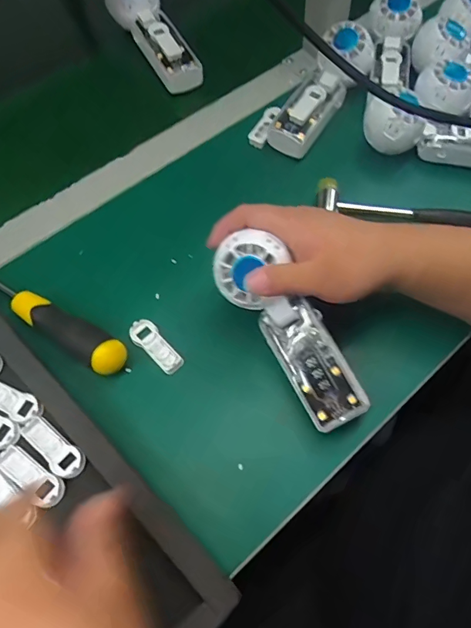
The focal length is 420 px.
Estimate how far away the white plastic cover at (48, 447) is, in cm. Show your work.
Edge pixels: (26, 422), (78, 475)
True span ≈ 5.8 cm
Apparent span = √((78 − 26)² + (475 − 422)²) = 74 px
Distance = focal length × true span ÷ apparent span = 420 × 5.8 ÷ 74 = 32.9 cm
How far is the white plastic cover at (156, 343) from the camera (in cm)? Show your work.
Edge pixels: (133, 322), (179, 368)
True span ≈ 5.8 cm
Apparent span = √((179 − 133)² + (368 − 322)²) = 65 px
Distance = focal length × true span ÷ apparent span = 420 × 5.8 ÷ 65 = 37.5 cm
